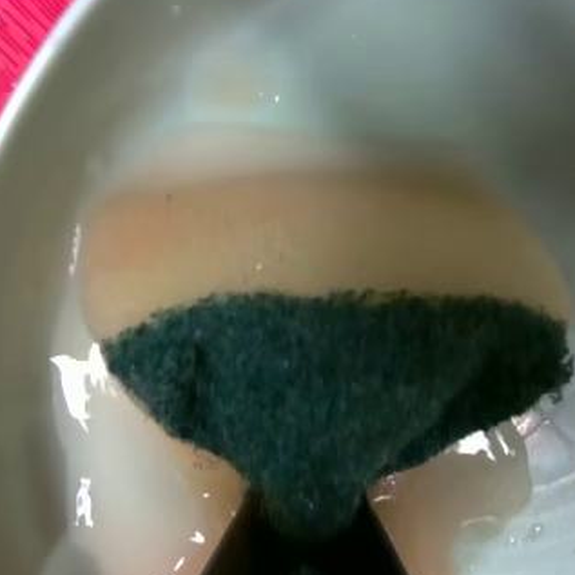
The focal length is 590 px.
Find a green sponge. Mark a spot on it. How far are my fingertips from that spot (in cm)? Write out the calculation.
Where the fingertips would meet: pixel (303, 512), depth ≈ 9.5 cm
Green sponge: pixel (439, 376), depth ≈ 8.9 cm
Forward = object depth − fingertip depth = 8.9 − 9.5 = -0.6 cm
Right of the fingertips ≈ 2.1 cm
Down from the fingertips ≈ -2.3 cm
Straight-line distance = √(forward² + right² + down²) = √((-0.6)² + 2.1² + (-2.3)²) = 3.2 cm
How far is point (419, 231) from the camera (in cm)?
8.5
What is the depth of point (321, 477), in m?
0.079
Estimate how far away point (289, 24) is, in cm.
7.3
